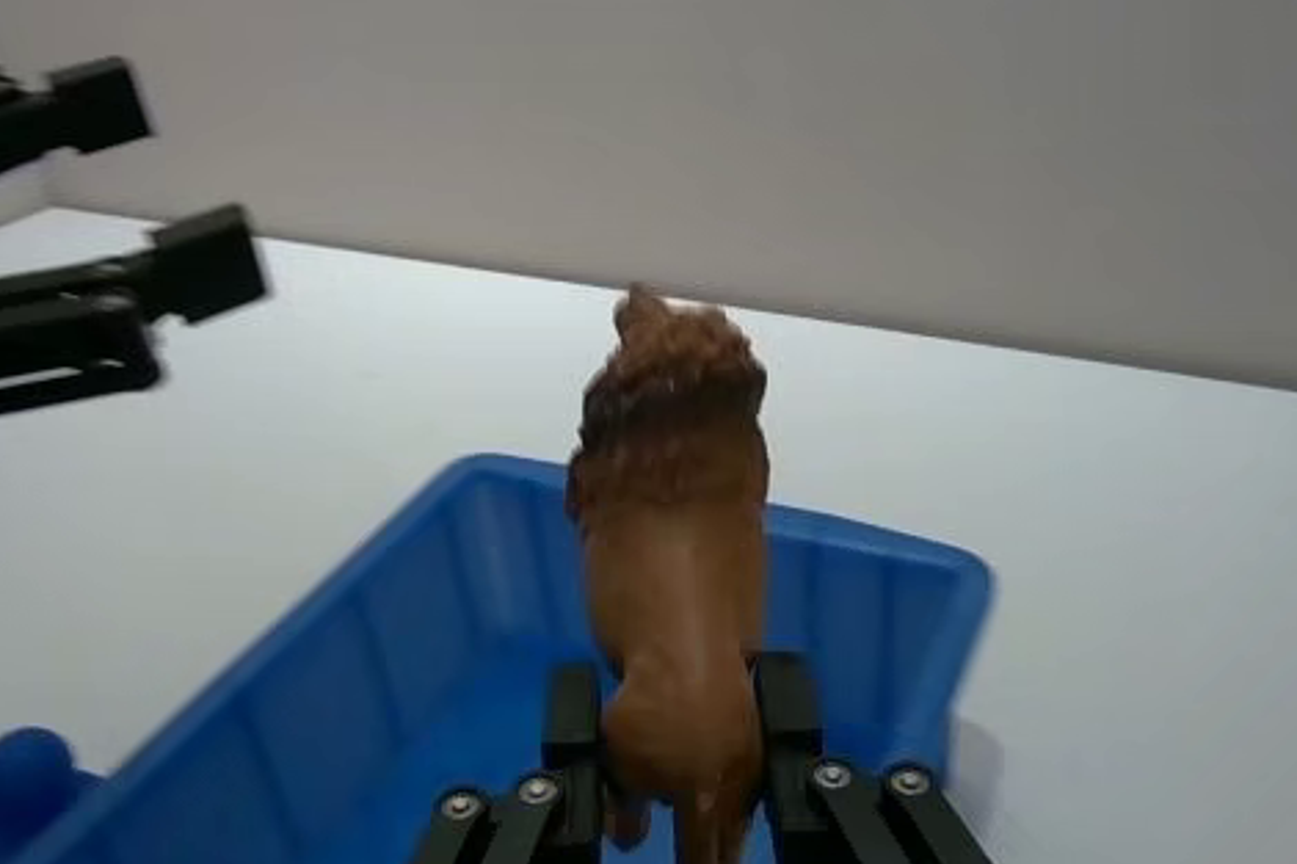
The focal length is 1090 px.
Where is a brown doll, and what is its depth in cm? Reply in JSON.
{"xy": [669, 501], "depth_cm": 16.3}
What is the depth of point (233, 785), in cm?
28.3
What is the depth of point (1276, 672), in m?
0.35
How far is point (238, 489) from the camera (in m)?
0.50
